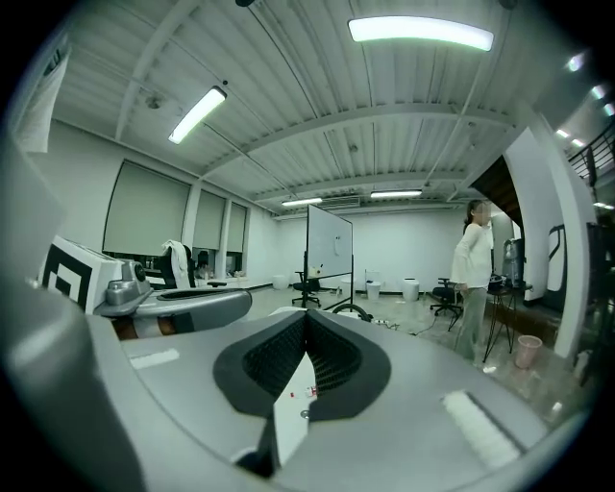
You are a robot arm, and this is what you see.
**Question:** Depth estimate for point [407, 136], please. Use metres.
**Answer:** Around 1.68 metres.

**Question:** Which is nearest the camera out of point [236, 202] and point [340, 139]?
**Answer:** Point [340, 139].

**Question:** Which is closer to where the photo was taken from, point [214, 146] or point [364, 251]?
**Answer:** Point [214, 146].

